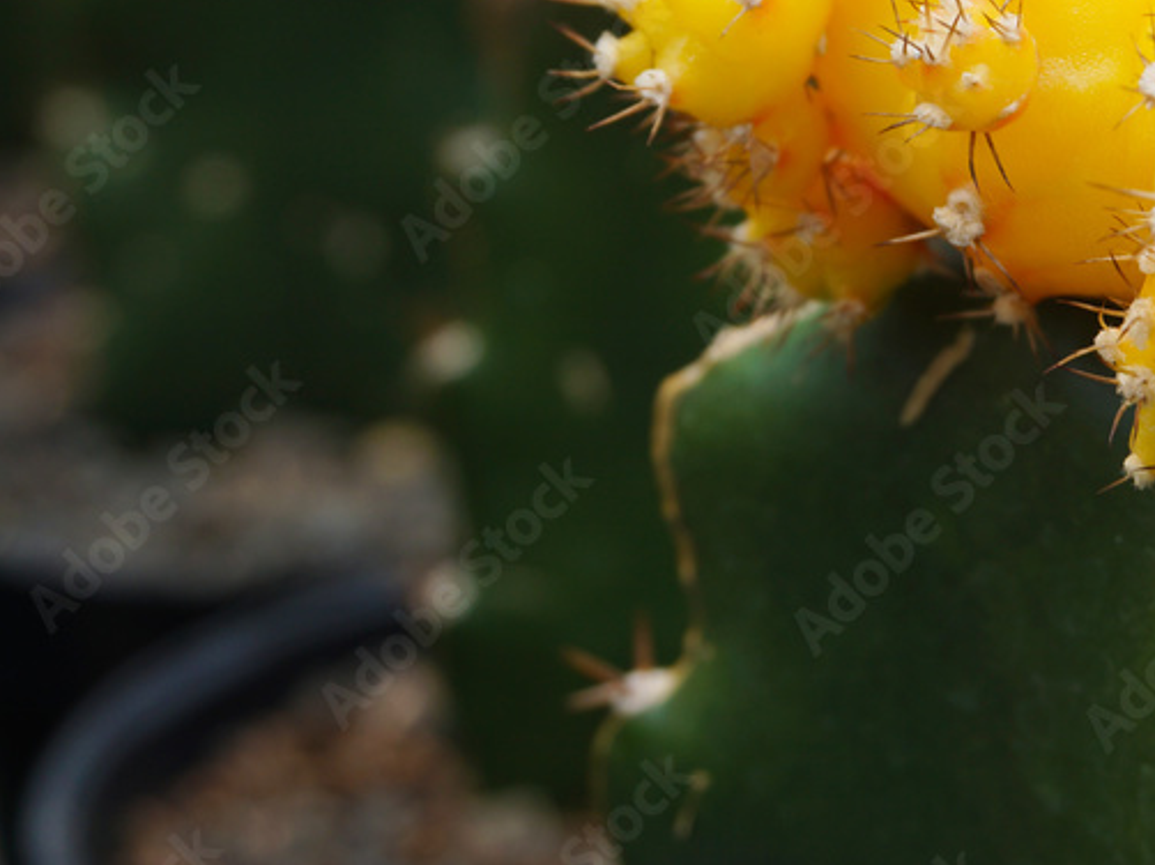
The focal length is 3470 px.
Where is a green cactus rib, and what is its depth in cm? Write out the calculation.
Position in the image: (525, 406)
Opposite edges: (546, 12), (546, 785)
Span in the image = 785 - 12 = 773 px
Physical span ≈ 5.3 cm
Distance = focal length * physical span / span in the image = 3470 * 5.3 / 773 = 23.8 cm
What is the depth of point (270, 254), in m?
0.326
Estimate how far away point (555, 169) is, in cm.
23.2
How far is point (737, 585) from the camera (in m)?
0.171
